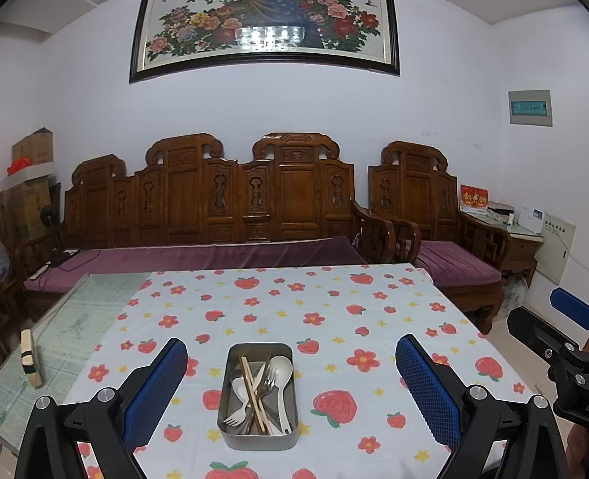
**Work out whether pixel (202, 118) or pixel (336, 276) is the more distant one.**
pixel (202, 118)

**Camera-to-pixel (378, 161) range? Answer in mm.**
1586 mm

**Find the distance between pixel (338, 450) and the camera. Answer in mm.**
300 mm

